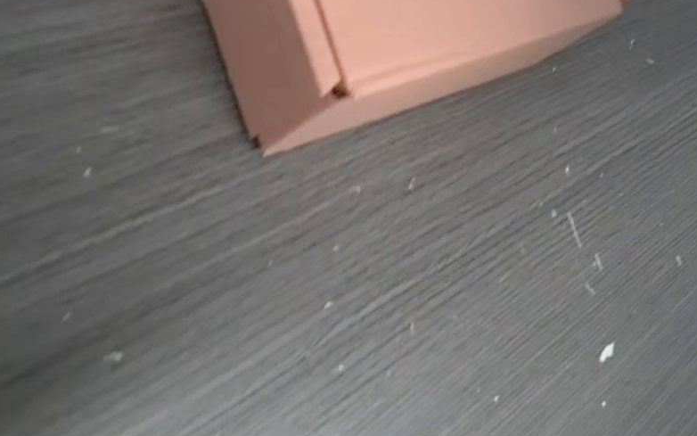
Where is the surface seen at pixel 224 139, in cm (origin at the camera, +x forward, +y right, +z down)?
(17.7, -3.6, -2.0)

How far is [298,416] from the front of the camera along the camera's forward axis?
17.8 cm

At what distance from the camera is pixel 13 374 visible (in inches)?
5.28

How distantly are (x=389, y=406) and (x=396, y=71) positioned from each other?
10.2 centimetres

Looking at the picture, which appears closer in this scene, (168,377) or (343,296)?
(168,377)

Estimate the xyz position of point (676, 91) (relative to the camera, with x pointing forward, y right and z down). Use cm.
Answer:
(34.3, 17.3, -5.9)

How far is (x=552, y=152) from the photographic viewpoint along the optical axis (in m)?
0.272

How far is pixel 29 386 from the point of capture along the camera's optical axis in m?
0.136

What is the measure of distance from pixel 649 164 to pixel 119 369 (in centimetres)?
27.8

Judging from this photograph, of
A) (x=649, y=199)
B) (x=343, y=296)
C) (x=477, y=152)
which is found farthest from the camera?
(x=649, y=199)

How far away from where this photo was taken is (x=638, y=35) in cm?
32.6

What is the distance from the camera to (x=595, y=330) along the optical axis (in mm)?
277

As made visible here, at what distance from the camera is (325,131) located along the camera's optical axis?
188mm

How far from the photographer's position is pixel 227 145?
0.583 ft

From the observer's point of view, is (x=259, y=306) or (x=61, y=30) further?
(x=259, y=306)

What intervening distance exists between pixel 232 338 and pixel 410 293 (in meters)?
0.071

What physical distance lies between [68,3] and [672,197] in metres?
0.300

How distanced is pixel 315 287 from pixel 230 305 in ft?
0.098

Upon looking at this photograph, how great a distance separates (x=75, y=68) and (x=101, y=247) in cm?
4.2

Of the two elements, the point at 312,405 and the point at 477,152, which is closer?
the point at 312,405

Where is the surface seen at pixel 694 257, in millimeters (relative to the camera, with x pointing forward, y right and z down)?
(339, 188, 23)

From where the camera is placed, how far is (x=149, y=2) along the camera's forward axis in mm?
170

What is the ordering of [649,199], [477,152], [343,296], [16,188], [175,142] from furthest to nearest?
[649,199], [477,152], [343,296], [175,142], [16,188]
